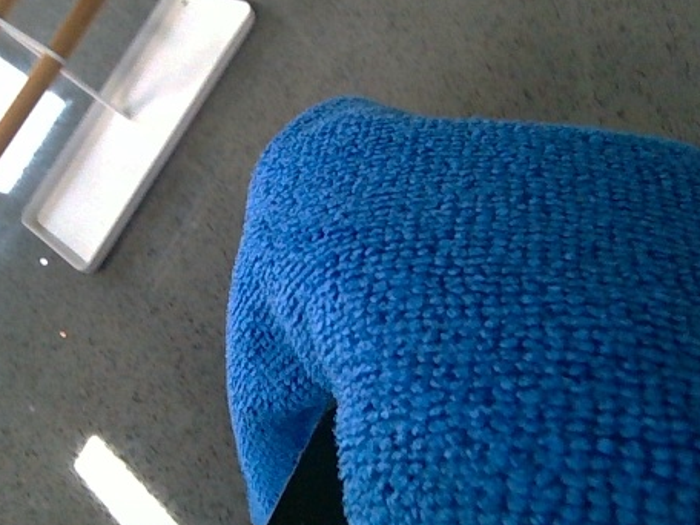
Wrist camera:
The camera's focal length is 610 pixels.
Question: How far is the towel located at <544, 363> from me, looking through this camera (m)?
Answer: 0.059 m

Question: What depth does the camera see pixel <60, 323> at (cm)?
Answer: 44.1 cm

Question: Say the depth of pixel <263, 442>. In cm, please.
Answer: 10.2 cm

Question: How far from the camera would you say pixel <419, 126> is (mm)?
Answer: 84 mm

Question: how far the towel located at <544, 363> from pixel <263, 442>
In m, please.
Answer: 0.058 m

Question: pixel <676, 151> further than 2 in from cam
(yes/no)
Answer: yes

